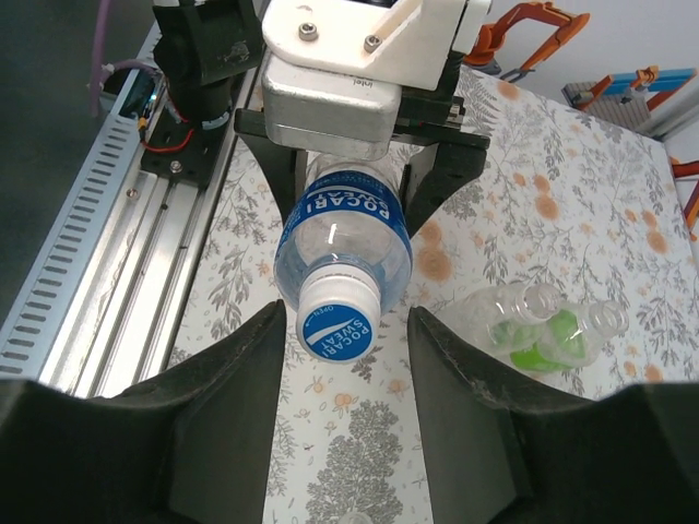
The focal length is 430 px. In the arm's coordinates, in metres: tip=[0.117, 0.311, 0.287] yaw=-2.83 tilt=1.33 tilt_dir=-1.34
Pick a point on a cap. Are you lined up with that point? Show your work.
Cap: pixel (336, 329)
Where the gripper would land if lowered straight down: (346, 315)
Error right in the picture ~ -0.002 m
Error up in the picture ~ -0.005 m
Picture right, in the arm's axes = (cos(yaw), sin(yaw)) = (cos(-2.83), sin(-2.83)) = (-0.952, -0.307)
Picture up, in the arm's axes = (-sin(yaw), cos(yaw)) = (0.307, -0.952)
Move = error right * picture right + error up * picture up = -0.002 * (-0.952, -0.307) + (-0.005) * (0.307, -0.952) = (0.000, 0.005) m
New position = tip + move = (0.117, 0.311) + (0.000, 0.005) = (0.117, 0.316) m
Length of the move = sqrt(0.000**2 + 0.005**2) = 0.005 m
Lined up (within 0.02 m)? 0.005 < 0.02, so yes
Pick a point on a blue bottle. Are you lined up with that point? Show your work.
Blue bottle: pixel (347, 224)
Where the gripper would land if lowered straight down: (346, 315)
Error right in the picture ~ 0.002 m
Error up in the picture ~ 0.040 m
Picture right, in the arm's axes = (cos(yaw), sin(yaw)) = (cos(-2.83), sin(-2.83)) = (-0.952, -0.307)
Picture up, in the arm's axes = (-sin(yaw), cos(yaw)) = (0.307, -0.952)
Move = error right * picture right + error up * picture up = 0.002 * (-0.952, -0.307) + 0.040 * (0.307, -0.952) = (0.010, -0.039) m
New position = tip + move = (0.117, 0.311) + (0.010, -0.039) = (0.127, 0.272) m
Length of the move = sqrt(0.010**2 + (-0.039)**2) = 0.040 m
Lined up (within 0.02 m)? 0.040 >= 0.02, so no
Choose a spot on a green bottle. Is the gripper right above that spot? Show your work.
Green bottle: pixel (561, 336)
Where the gripper would land if lowered straight down: (346, 315)
Error right in the picture ~ 0.248 m
Error up in the picture ~ 0.057 m, after correcting for the viewing angle (in raw pixels, the point is below the landing spot)
Picture right, in the arm's axes = (cos(yaw), sin(yaw)) = (cos(-2.83), sin(-2.83)) = (-0.952, -0.307)
Picture up, in the arm's axes = (-sin(yaw), cos(yaw)) = (0.307, -0.952)
Move = error right * picture right + error up * picture up = 0.248 * (-0.952, -0.307) + 0.057 * (0.307, -0.952) = (-0.219, -0.130) m
New position = tip + move = (0.117, 0.311) + (-0.219, -0.130) = (-0.102, 0.181) m
Length of the move = sqrt((-0.219)**2 + (-0.130)**2) = 0.255 m
Lined up (within 0.02 m)? 0.255 >= 0.02, so no
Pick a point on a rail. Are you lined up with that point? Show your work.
Rail: pixel (121, 218)
Where the gripper would land if lowered straight down: (346, 315)
Error right in the picture ~ -0.143 m
Error up in the picture ~ 0.169 m
Picture right, in the arm's axes = (cos(yaw), sin(yaw)) = (cos(-2.83), sin(-2.83)) = (-0.952, -0.307)
Picture up, in the arm's axes = (-sin(yaw), cos(yaw)) = (0.307, -0.952)
Move = error right * picture right + error up * picture up = -0.143 * (-0.952, -0.307) + 0.169 * (0.307, -0.952) = (0.188, -0.117) m
New position = tip + move = (0.117, 0.311) + (0.188, -0.117) = (0.305, 0.194) m
Length of the move = sqrt(0.188**2 + (-0.117)**2) = 0.221 m
Lined up (within 0.02 m)? 0.221 >= 0.02, so no
